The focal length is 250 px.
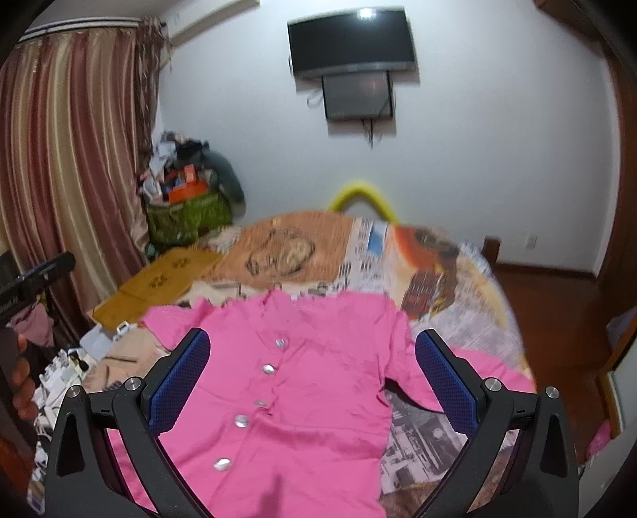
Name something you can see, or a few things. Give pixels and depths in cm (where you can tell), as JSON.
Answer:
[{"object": "wooden door", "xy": [625, 199]}, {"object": "small pink buttoned cardigan", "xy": [311, 382], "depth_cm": 30.0}]

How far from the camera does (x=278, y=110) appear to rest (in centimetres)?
138.1

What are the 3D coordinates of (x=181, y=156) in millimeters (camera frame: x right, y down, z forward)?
(-920, -775, 1462)

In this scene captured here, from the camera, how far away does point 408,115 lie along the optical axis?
114.7cm

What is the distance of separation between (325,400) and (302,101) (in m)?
1.580

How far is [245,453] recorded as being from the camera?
19.0 cm

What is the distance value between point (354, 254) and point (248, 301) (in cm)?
32.3

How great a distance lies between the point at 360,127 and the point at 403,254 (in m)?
1.006

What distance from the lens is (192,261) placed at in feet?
2.880

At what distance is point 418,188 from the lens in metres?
1.349

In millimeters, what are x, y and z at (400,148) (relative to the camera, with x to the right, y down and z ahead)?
(530, -685, 1270)

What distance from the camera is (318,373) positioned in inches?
12.22

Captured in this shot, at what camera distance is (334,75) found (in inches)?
43.29

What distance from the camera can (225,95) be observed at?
1.409 m

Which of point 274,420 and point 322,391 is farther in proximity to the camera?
point 322,391

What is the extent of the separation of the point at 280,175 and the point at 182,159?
72.6 cm

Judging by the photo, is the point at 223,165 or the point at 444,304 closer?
the point at 444,304

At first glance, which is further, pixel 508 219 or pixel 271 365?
pixel 508 219
